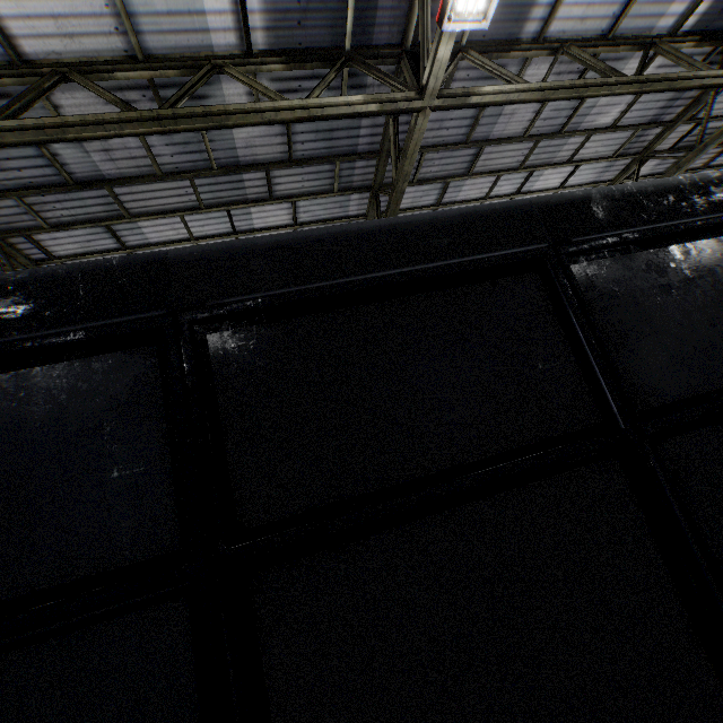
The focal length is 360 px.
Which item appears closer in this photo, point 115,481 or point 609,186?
point 115,481

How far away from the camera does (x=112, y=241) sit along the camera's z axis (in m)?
7.81

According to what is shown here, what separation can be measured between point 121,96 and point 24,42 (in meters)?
1.05

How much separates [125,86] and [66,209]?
293cm

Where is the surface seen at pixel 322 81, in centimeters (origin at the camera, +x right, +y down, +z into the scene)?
(-56, -399, 515)

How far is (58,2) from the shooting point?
4164mm

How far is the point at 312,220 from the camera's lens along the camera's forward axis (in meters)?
8.91

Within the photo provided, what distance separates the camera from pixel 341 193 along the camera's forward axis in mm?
8188

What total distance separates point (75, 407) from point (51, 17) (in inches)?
222

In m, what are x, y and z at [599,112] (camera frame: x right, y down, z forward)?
(5.28, -5.53, 8.02)

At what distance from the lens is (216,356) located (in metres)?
1.66

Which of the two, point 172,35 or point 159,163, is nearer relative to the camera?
point 172,35

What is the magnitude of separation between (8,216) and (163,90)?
3.97 m

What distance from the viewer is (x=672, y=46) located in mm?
6488

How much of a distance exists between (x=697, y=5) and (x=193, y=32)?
27.1 feet

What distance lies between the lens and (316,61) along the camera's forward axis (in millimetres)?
5328

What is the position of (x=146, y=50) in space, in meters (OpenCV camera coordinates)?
(-2.86, -4.14, 4.80)

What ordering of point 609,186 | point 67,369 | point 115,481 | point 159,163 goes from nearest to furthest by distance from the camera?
point 115,481
point 67,369
point 609,186
point 159,163

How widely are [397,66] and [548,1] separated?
95.9 inches

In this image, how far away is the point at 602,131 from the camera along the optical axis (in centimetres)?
853

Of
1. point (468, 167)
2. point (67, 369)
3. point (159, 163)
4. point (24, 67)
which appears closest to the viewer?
point (67, 369)

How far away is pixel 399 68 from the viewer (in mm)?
5848
